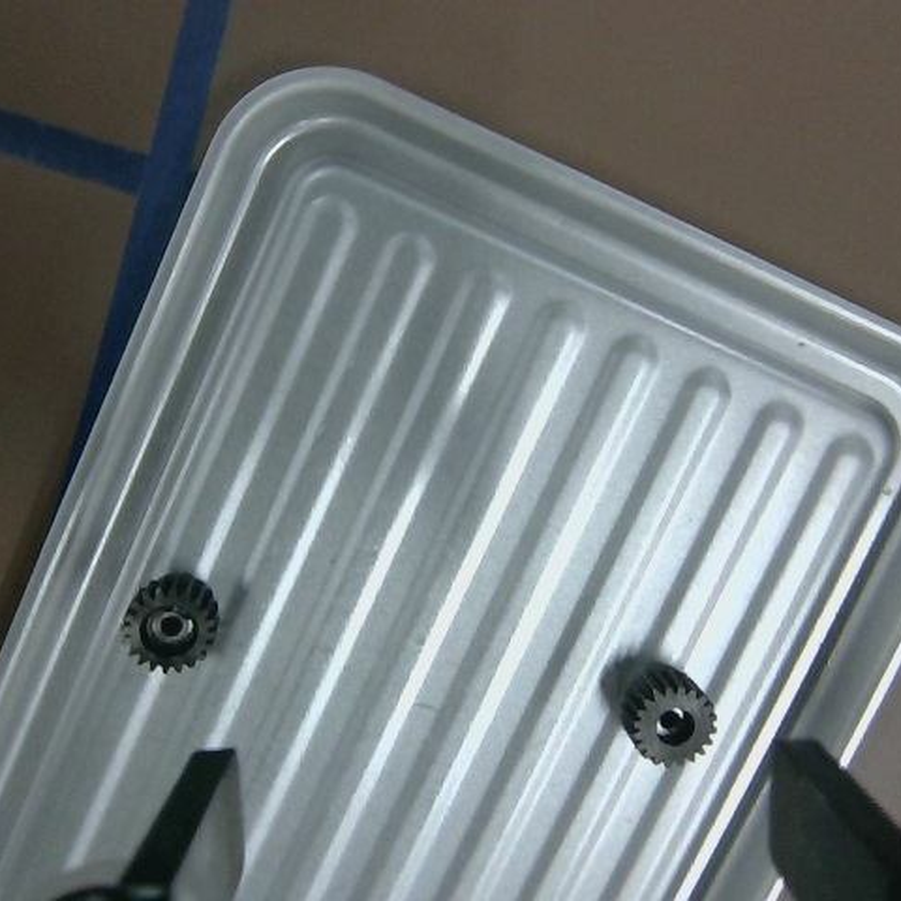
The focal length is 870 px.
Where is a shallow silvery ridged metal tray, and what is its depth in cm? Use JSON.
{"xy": [483, 432], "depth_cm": 21.8}
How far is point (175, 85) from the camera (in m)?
0.206
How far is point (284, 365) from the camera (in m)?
0.214
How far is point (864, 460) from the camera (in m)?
0.223
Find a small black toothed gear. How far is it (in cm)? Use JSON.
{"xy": [171, 620], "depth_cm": 21.3}
